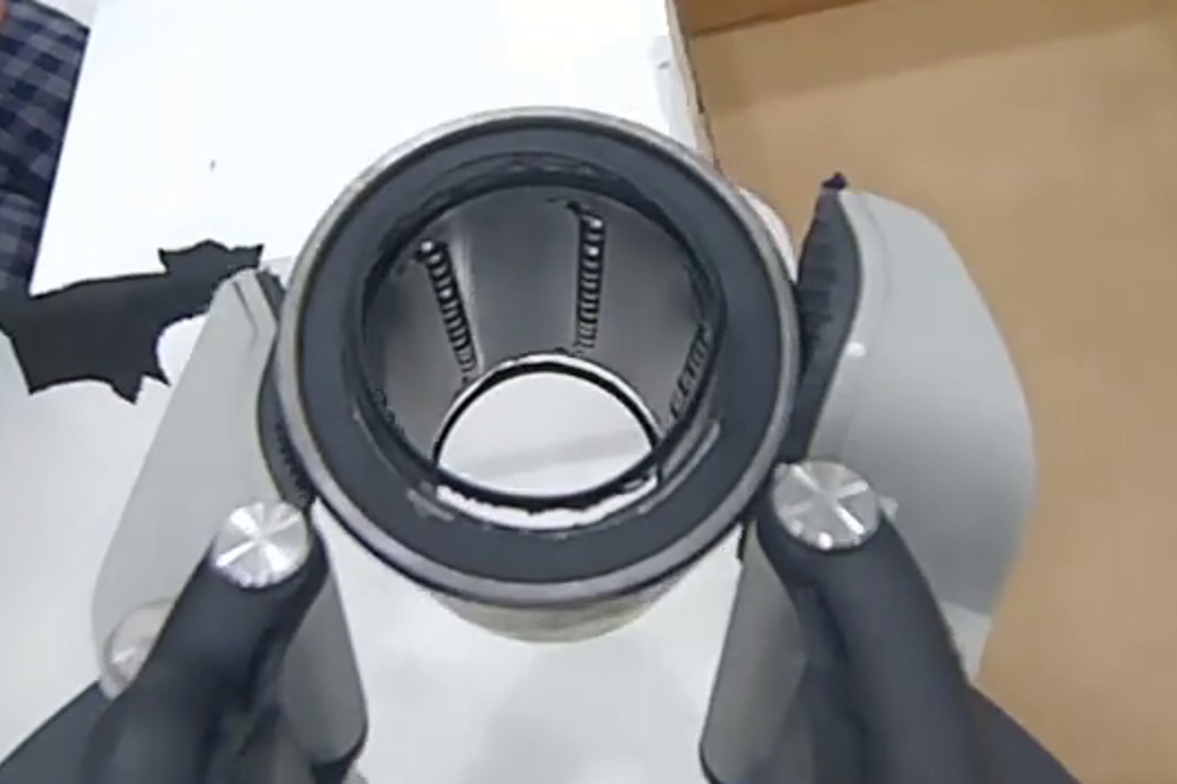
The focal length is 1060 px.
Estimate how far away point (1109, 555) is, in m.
0.260
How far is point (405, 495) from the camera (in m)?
0.101
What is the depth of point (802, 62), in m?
0.376
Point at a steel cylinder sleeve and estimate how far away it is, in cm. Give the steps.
Pixel: (590, 515)
Endpoints: (404, 573), (672, 144)
Size in the image = sqrt((672 - 404)**2 + (573 - 144)**2) = 506 px
Actual size ~ 5.3 cm
Depth = focal length * actual size / size in the image = 1060 * 5.3 / 506 = 11.1 cm
